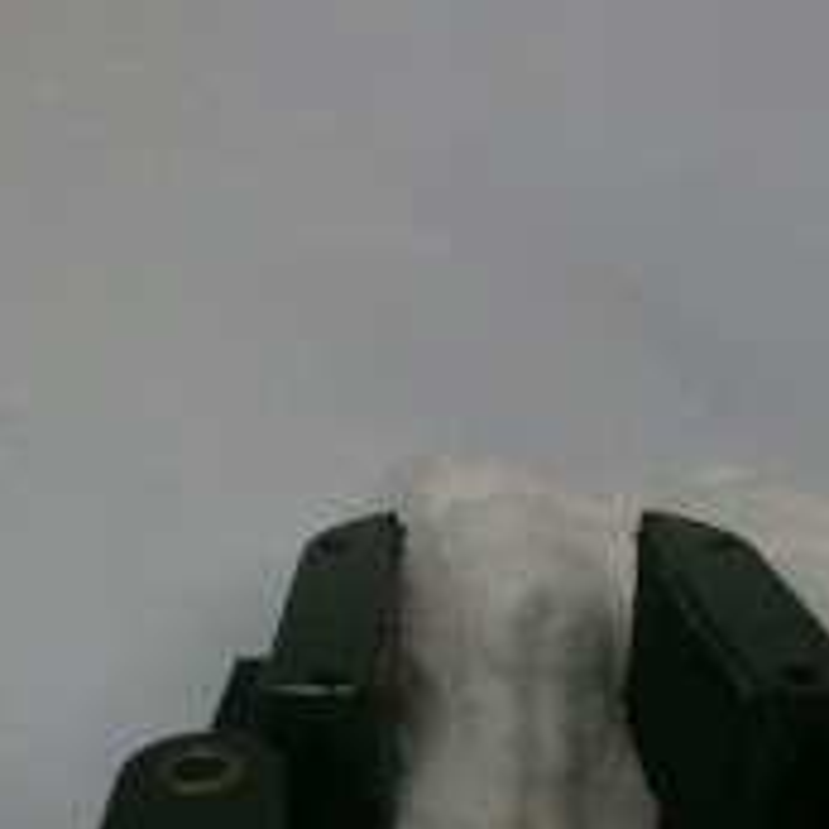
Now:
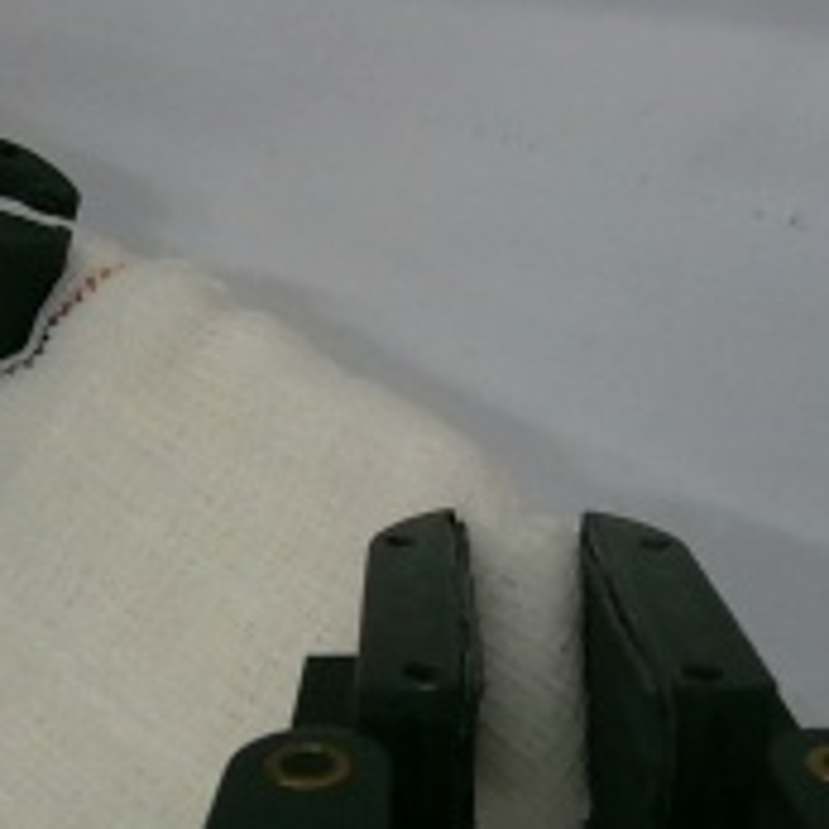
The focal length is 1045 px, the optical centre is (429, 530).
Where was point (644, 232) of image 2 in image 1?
out of view
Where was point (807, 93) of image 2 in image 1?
out of view
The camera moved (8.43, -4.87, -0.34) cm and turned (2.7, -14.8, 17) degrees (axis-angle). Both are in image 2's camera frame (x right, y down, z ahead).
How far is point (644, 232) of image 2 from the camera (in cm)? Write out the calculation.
Same point in image 1: out of view, so can't triangulate
Depth ≈ 14.3 cm
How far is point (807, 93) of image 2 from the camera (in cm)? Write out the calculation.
Same point in image 1: out of view, so can't triangulate
Depth ≈ 14.6 cm
